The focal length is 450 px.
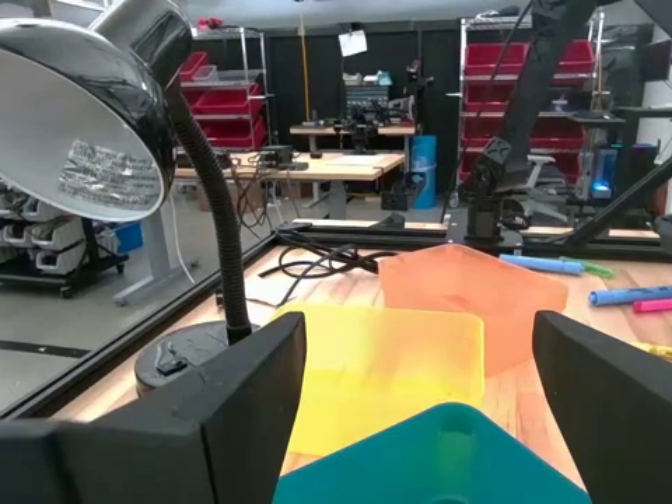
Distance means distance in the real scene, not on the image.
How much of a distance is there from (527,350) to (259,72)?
4.959 meters

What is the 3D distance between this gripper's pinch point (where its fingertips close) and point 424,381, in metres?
0.326

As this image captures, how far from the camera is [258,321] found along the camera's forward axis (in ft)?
1.788

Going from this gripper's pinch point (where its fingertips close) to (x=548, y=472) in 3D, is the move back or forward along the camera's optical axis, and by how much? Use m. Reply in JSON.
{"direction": "forward", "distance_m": 0.115}

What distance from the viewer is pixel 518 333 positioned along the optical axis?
40.8 centimetres

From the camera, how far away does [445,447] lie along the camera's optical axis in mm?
277

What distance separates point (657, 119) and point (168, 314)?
4.068 metres

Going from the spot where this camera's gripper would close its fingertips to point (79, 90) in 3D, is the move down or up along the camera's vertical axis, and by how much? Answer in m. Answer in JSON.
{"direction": "up", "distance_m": 0.103}

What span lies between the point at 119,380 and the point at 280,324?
39.8 centimetres

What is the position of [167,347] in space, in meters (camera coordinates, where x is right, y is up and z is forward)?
(-0.157, -0.091, 0.444)

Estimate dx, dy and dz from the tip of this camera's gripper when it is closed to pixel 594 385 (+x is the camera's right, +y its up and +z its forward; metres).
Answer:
(0.025, -0.004, -0.030)

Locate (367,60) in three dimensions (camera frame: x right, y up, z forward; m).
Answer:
(0.336, 1.990, 4.721)

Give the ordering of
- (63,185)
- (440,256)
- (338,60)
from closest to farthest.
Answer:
(63,185) → (440,256) → (338,60)

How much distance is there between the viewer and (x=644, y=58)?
3398 millimetres

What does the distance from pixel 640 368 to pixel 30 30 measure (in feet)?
0.980

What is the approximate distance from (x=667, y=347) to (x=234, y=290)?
43.3 cm

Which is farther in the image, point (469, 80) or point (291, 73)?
point (291, 73)

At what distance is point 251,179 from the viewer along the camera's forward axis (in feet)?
6.989

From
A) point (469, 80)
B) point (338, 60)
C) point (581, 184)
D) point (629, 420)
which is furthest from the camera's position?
point (338, 60)

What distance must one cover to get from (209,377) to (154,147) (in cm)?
24.1

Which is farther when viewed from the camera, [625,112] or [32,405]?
[625,112]

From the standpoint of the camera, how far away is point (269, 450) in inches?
3.25

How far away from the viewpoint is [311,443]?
350 mm

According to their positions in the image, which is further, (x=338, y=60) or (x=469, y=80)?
(x=338, y=60)

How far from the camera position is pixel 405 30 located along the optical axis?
15.031 ft

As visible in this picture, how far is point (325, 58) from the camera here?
4.765 meters

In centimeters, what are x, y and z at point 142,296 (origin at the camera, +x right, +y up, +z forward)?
(-117.8, -27.1, 290.5)
